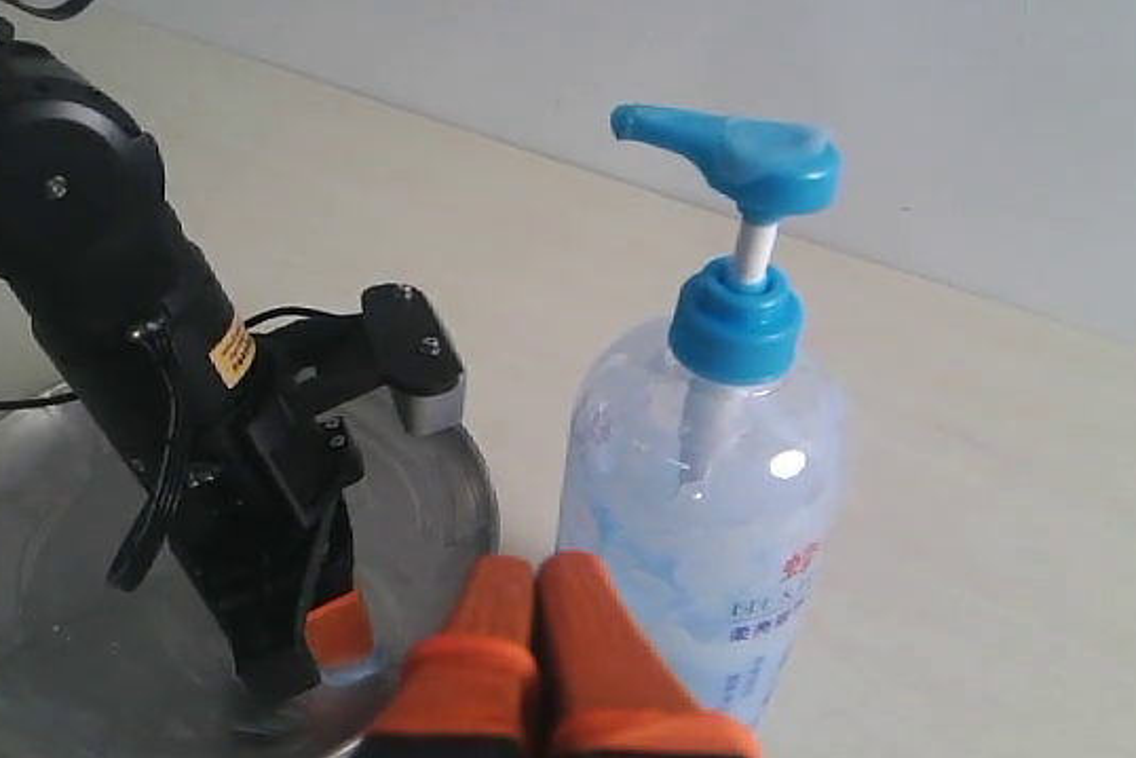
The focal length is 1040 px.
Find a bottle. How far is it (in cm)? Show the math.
Position in the image: (706, 440)
Edge pixels: (579, 398), (842, 434)
Size in pixels = √((842 − 579)² + (434 − 398)²) = 265 px
Physical size ≈ 7.9 cm
Distance from the camera = focal length × physical size / size in pixels = 1040 × 7.9 / 265 = 31.0 cm
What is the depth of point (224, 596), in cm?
37.1
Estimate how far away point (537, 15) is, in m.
0.711
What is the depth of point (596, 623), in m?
0.098
